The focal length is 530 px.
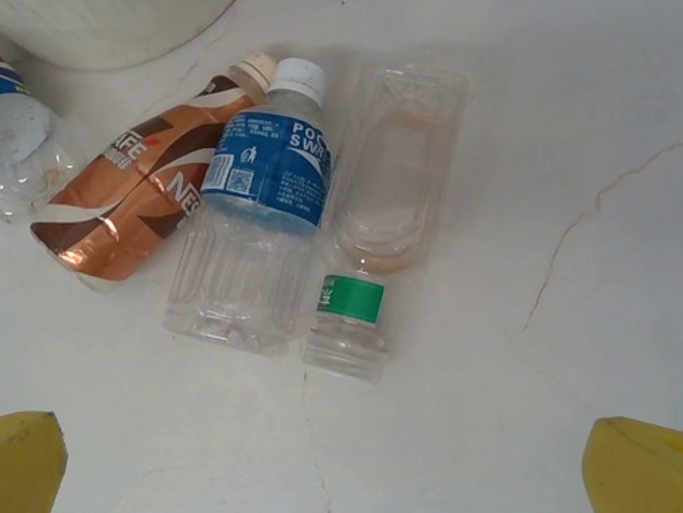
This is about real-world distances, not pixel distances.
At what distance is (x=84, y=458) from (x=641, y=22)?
0.42 m

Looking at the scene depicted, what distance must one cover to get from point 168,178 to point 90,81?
13.4 cm

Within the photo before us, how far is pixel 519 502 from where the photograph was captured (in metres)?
0.27

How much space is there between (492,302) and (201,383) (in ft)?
0.56

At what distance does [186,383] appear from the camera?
0.983 ft

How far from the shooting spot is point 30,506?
0.272 ft

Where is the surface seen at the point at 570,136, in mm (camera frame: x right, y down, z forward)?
(132, -69, 309)

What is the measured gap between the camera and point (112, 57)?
0.33 m

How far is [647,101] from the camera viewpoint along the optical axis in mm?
309

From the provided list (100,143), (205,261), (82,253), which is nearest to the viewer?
(82,253)

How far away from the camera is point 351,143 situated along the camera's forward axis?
321 millimetres

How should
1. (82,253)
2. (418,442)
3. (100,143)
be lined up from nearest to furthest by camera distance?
1. (82,253)
2. (418,442)
3. (100,143)

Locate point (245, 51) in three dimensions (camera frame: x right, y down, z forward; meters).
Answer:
(-0.063, -0.134, 0.343)

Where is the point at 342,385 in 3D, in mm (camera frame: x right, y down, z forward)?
(0, 71, 292)

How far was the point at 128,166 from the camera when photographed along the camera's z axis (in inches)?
10.62

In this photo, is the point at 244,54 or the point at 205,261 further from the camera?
the point at 244,54

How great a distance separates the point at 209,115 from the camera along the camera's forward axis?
0.29 metres

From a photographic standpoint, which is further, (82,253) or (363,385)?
(363,385)

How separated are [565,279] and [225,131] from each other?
19.9 centimetres

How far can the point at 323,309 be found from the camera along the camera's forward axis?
0.856 feet

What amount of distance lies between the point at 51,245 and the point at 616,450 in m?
0.26

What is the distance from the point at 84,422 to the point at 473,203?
25.9 centimetres

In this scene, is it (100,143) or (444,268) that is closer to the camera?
(444,268)
